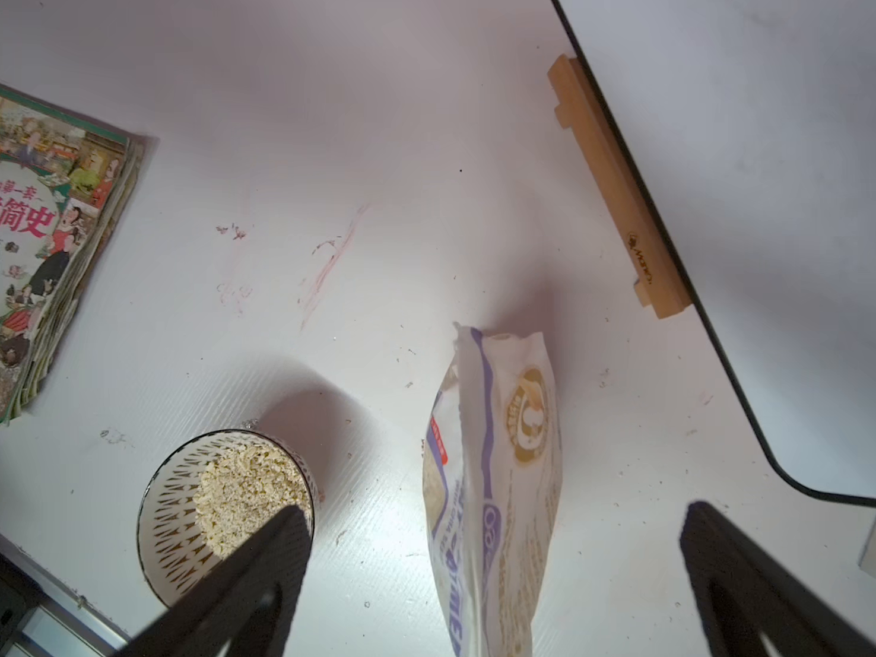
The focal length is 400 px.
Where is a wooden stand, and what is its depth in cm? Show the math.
Pixel: (660, 288)
Opposite edges: (554, 63), (672, 314)
Size in the image = √((672 - 554)² + (314 - 63)²) = 277 px
True size ≈ 18.5 cm
Depth = focal length · true size / size in the image = 400 · 18.5 / 277 = 26.7 cm
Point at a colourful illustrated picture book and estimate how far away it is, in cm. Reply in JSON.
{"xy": [31, 172], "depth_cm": 33.6}
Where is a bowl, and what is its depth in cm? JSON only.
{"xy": [178, 558], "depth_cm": 26.9}
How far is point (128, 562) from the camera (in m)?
0.310
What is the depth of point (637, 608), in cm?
30.7
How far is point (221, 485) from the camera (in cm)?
28.7
